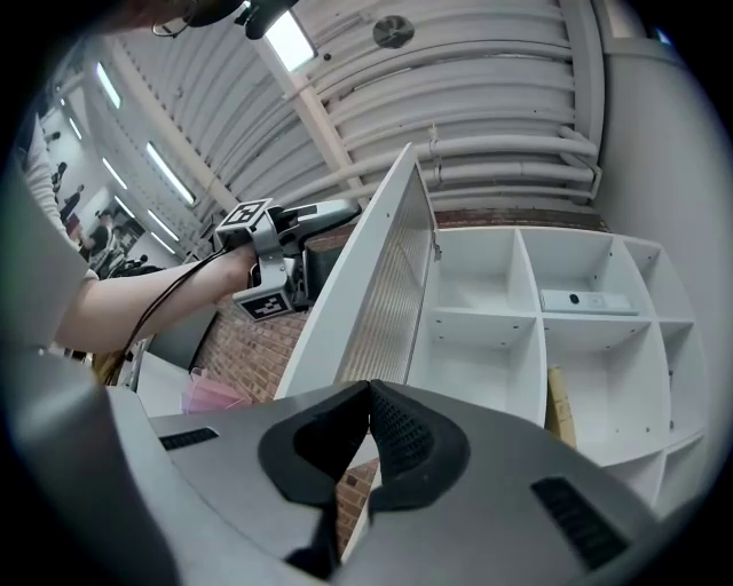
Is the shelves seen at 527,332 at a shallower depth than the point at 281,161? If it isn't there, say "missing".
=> yes
